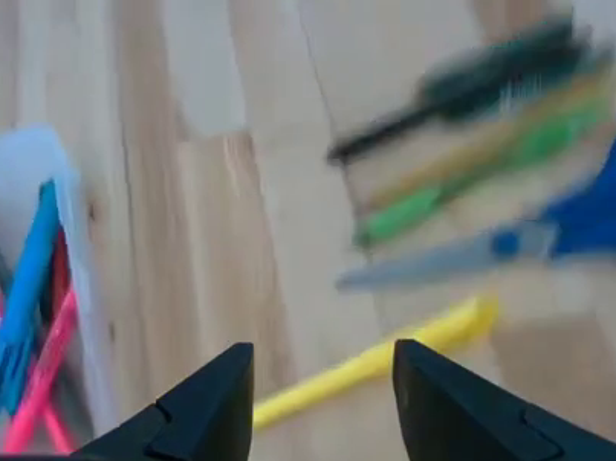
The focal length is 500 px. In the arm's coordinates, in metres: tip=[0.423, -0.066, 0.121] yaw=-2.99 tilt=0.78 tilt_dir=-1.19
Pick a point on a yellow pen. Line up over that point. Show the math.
Yellow pen: at (378, 362)
Where the gripper would land: (366, 429)
Error right in the image ≈ 0.007 m
Error up in the image ≈ 0.028 m
Image right, in the arm's axes = (cos(yaw), sin(yaw)) = (cos(-2.99), sin(-2.99)) = (-0.989, -0.151)
Image up, in the arm's axes = (-sin(yaw), cos(yaw)) = (0.151, -0.989)
Move = error right × image right + error up × image up = 0.007 × (-0.989, -0.151) + 0.028 × (0.151, -0.989) = (-0.003, -0.029) m
Target = tip + move = (0.423, -0.066) + (-0.003, -0.029) = (0.420, -0.095) m
Length of the move = √((-0.003)² + (-0.029)²) = 0.029 m
Already lined up (within 0.02 m)? 0.029 ≥ 0.02, so no
